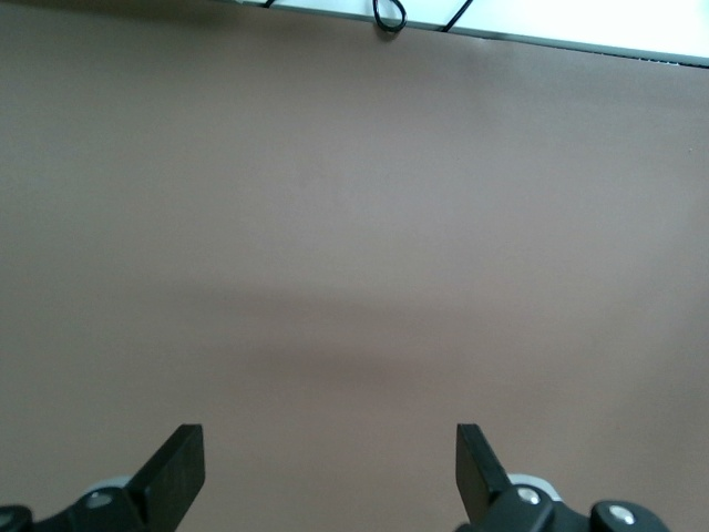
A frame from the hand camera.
Prompt: Quick sanity check: the spot at pixel (427, 106) more than 71 cm out from the camera?
Response: No.

Prompt: Could you estimate how far the spot at pixel (544, 457) is from the camera, in centimeters? Roughly is fine.
Response: Around 58 cm.

Prompt: 91 cm — is the spot at pixel (104, 146) closer than that to the camera?
Response: Yes.

Prompt: Estimate how far from the lens the spot at pixel (485, 382) is. In centimeters, please. Roughly is fine.
Response: Around 57 cm.

Prompt: What is the direct line distance between the spot at pixel (247, 100) and the spot at pixel (298, 173), in centimeters? Roughly is fine.
Response: Around 11 cm.

Prompt: I'd like to know the distance between the spot at pixel (42, 481) and the spot at pixel (544, 457). In centimeters, please. Roughly is fine.
Response: Around 67 cm.

Prompt: i need the depth for the spot at pixel (247, 100)
In centimeters, please. Roughly is fine.
Response: Around 54 cm.

